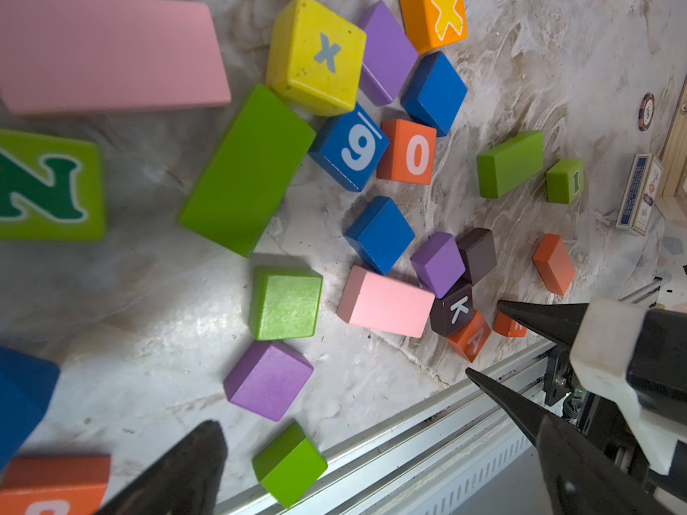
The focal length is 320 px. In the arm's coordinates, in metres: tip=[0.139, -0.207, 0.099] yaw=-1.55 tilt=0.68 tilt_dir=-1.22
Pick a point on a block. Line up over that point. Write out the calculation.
Block: at (240, 188)
Where the gripper would land: (287, 332)
Gap right in the image ≈ -0.015 m
Gap up in the image ≈ 0.064 m
Image right, in the arm's axes = (cos(yaw), sin(yaw)) = (cos(-1.55), sin(-1.55)) = (0.021, -1.000)
Image up, in the arm's axes = (-sin(yaw), cos(yaw)) = (1.000, 0.021)
Move = gap right × image right + gap up × image up = -0.015 × (0.021, -1.000) + 0.064 × (1.000, 0.021) = (0.064, 0.016) m
New position = tip + move = (0.139, -0.207) + (0.064, 0.016) = (0.203, -0.191) m
Length of the move = √(0.064² + 0.016²) = 0.066 m
Already lined up (within 0.02 m)? 0.066 ≥ 0.02, so no
